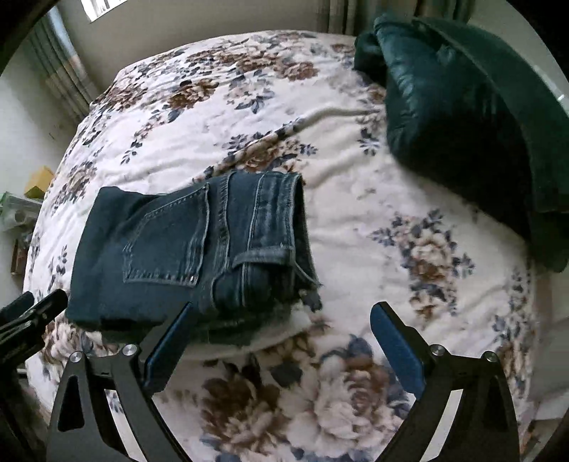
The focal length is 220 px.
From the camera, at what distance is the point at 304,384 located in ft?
0.736

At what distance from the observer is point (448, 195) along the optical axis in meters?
0.340

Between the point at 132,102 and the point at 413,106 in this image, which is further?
the point at 132,102

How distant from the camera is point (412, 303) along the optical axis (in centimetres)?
26.7

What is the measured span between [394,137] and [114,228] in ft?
1.672

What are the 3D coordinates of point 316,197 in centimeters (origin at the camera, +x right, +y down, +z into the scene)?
(5.0, -6.4, 32.7)

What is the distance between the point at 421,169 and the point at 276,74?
44.4cm

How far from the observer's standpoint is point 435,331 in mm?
249

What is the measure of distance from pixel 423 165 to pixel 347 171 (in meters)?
0.153

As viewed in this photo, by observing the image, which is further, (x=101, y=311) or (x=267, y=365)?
(x=267, y=365)

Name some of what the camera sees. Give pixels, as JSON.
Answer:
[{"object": "dark green quilted jacket", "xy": [462, 117]}, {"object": "pants", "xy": [192, 245]}]

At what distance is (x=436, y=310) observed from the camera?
26.2cm

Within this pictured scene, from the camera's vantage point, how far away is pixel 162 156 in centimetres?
35.7

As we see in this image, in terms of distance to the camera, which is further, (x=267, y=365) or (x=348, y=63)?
(x=348, y=63)

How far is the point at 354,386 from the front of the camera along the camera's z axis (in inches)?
8.74

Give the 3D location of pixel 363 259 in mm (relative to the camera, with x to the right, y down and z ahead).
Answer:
(112, 27, 292)

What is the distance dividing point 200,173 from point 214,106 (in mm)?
209

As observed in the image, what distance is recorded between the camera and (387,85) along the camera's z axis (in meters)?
0.449
